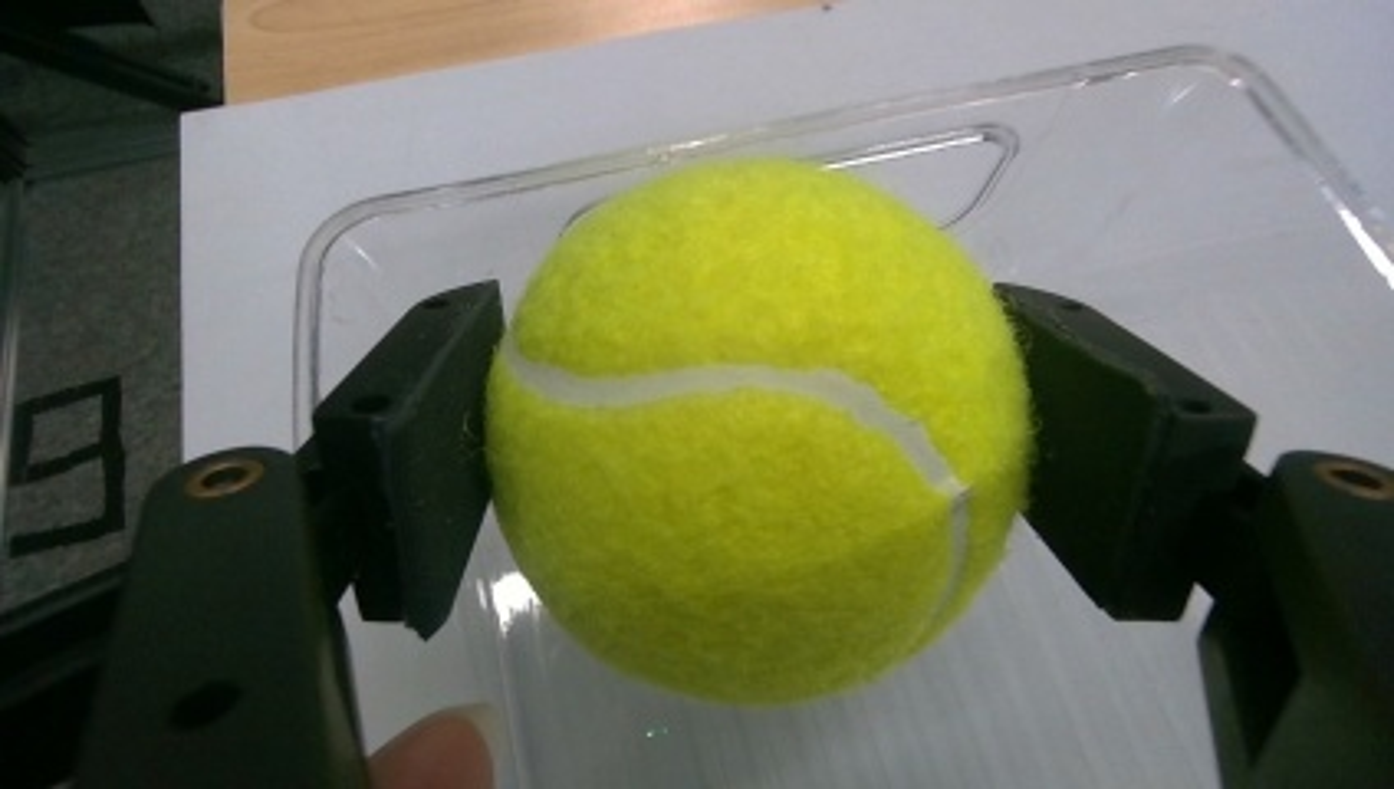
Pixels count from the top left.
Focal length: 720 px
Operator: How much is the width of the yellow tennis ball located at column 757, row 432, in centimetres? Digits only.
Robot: 6.9
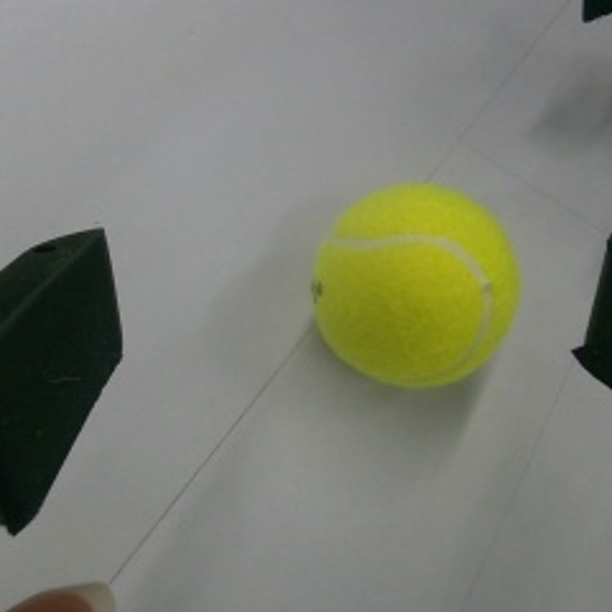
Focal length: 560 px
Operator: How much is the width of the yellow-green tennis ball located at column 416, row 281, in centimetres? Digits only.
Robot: 6.2
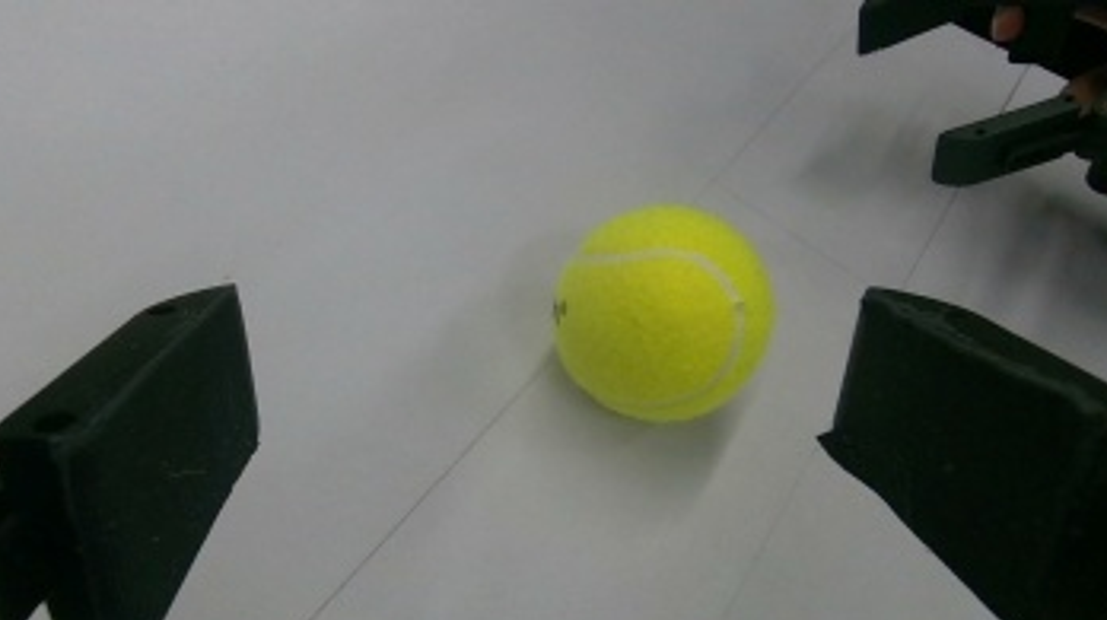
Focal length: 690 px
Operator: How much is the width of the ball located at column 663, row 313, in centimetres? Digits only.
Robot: 6.3
